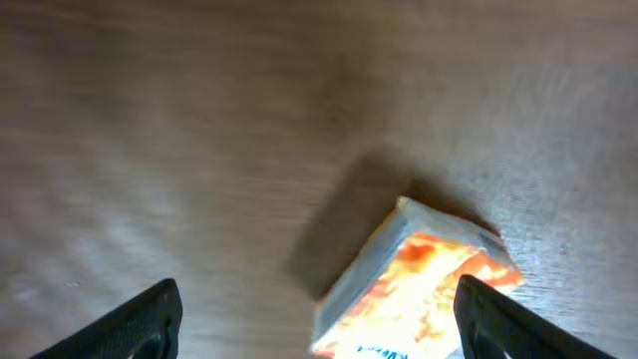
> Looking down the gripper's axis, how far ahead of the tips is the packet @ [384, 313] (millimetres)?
23 millimetres
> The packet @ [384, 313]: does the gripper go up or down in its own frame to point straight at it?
down
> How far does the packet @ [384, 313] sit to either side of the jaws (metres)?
right 0.027 metres
